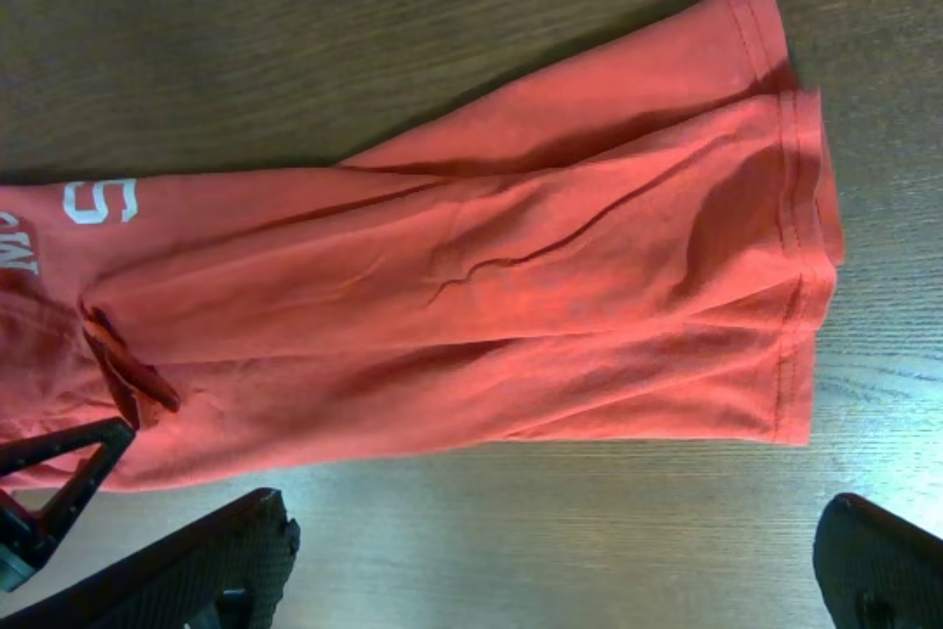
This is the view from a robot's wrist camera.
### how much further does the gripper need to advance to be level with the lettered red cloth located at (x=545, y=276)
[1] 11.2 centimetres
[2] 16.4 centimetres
2

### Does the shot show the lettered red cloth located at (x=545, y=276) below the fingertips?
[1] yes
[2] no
2

